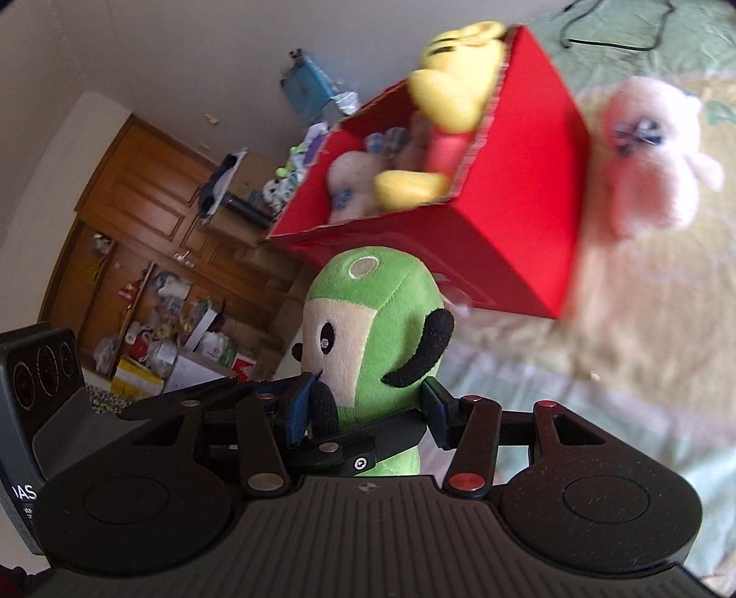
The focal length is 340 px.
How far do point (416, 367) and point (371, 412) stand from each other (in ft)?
0.080

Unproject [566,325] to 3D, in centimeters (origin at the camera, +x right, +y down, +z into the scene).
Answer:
(13.4, 1.8, 20.6)

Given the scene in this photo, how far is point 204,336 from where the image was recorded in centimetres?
223.2

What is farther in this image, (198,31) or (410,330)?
(198,31)

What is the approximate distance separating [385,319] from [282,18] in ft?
3.263

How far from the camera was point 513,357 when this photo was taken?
0.750 ft

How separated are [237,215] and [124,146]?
1.803 m

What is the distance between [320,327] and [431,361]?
4.8 centimetres

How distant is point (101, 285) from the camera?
2179 millimetres

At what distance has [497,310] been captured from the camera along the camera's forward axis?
0.842ft

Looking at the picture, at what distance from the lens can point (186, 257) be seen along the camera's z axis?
94.97 inches

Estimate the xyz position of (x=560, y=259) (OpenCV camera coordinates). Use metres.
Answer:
(0.130, -0.027, 0.209)

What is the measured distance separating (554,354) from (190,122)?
2256 mm

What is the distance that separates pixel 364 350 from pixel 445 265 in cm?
11.2

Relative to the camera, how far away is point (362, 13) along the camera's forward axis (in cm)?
60.4

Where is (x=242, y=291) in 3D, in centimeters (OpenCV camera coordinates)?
(-104.2, -5.6, 269.0)

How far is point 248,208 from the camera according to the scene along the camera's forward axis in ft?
3.720

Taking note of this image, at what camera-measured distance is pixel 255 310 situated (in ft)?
9.096

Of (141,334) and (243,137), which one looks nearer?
(243,137)

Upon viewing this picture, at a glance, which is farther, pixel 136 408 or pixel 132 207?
pixel 132 207

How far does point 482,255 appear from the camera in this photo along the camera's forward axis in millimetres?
181

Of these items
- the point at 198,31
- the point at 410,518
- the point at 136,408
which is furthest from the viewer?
the point at 198,31

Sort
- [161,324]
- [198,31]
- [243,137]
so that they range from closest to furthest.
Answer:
1. [198,31]
2. [243,137]
3. [161,324]
